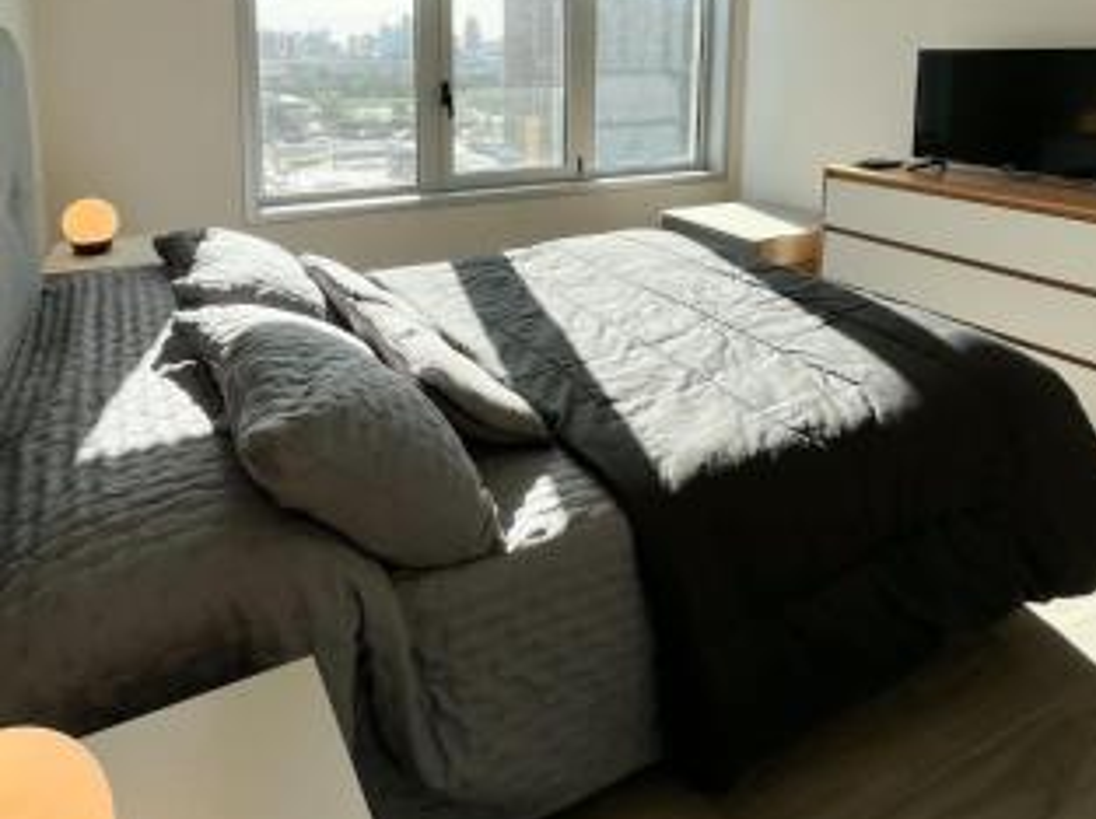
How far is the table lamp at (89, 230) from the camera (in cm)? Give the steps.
Opposite edges: (60, 226), (120, 226)
Physical size ≈ 18.4 cm
Apparent size = 120 − 60 = 60 px
Focal length ≈ 950 px
Depth = focal length × physical size ÷ apparent size = 950 × 18.4 ÷ 60 = 291.3 cm
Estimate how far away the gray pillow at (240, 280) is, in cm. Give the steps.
Opposite edges: (163, 268), (315, 280)
Physical size ≈ 31.1 cm
Apparent size = √((315 − 163)² + (280 − 268)²) = 152 px
Depth = focal length × physical size ÷ apparent size = 950 × 31.1 ÷ 152 = 194.4 cm
